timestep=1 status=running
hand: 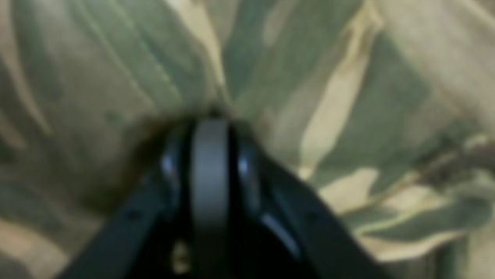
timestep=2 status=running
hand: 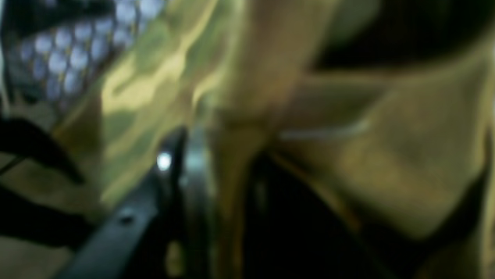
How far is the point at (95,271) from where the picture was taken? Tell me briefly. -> Estimated at 6.7 cm.
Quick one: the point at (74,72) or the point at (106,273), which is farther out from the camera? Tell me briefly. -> The point at (74,72), it's more distant.
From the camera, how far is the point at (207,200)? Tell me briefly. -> Approximately 9.1 cm.
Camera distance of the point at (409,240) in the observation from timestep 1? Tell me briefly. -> I'd say 10.8 cm.
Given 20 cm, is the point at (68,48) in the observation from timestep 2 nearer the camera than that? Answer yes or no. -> No.
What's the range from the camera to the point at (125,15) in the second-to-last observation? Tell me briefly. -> Around 10.0 cm.
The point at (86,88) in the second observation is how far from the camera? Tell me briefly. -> Around 36.1 cm.
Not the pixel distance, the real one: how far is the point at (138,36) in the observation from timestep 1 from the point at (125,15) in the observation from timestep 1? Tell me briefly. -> Close to 0.5 cm.
